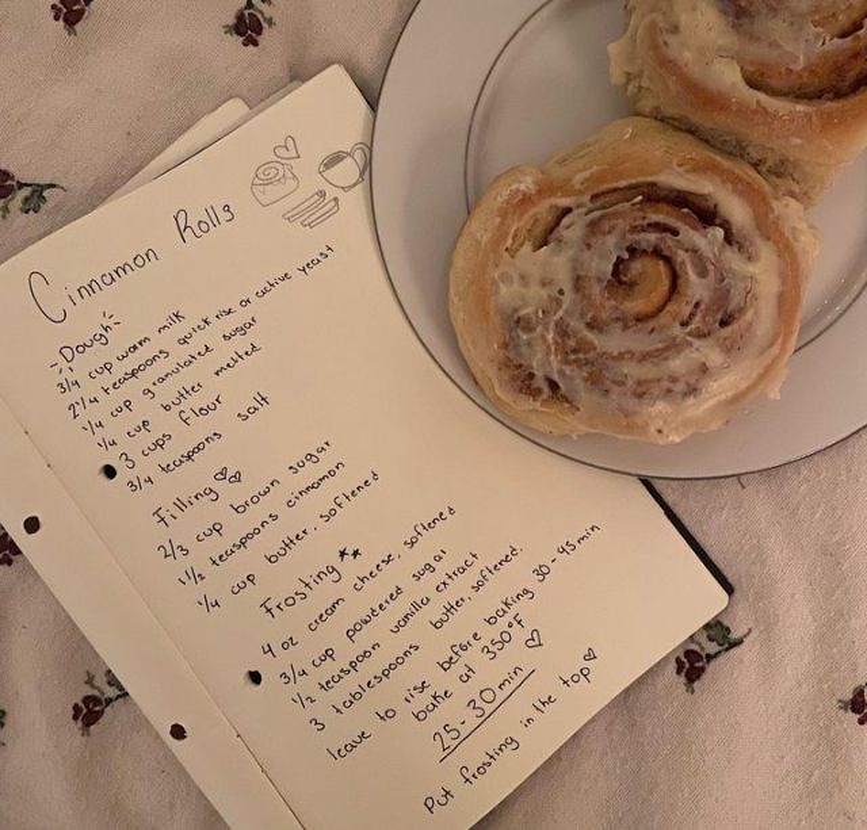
The real-world width of the glazed cinnamon roll at pixel (629,286) is close to 10.5 centimeters.
Seen from the camera, the glazed cinnamon roll at pixel (629,286) lies at a depth of 39.7 centimeters.
